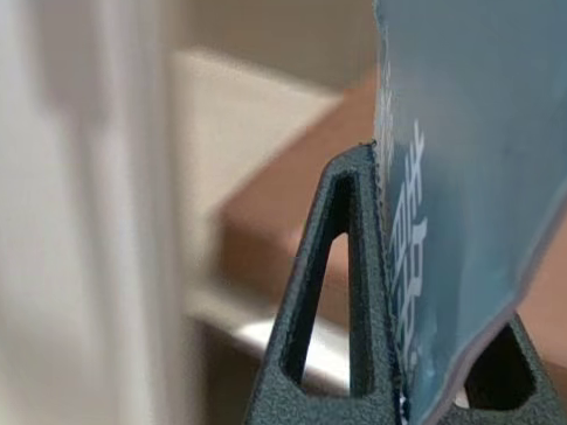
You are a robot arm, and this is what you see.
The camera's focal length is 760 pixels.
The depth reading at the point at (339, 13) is 41.7 in.
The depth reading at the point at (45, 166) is 25.6 in.
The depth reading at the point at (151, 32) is 21.0 in.
